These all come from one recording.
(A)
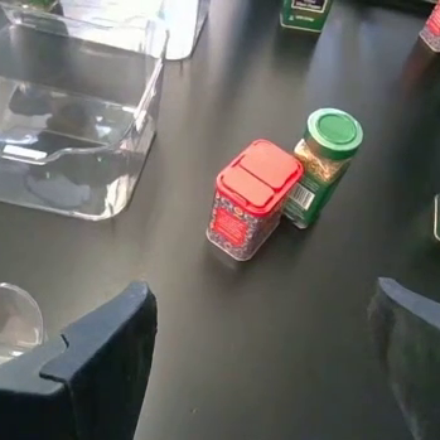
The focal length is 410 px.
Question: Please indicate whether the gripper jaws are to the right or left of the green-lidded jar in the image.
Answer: left

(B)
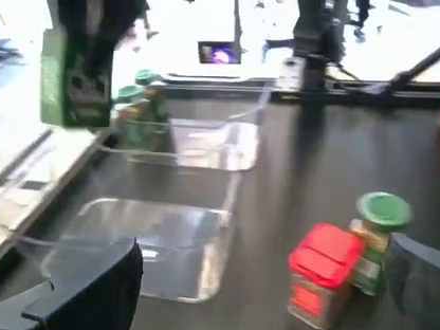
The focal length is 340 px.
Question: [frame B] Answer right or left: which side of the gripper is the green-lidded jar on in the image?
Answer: right

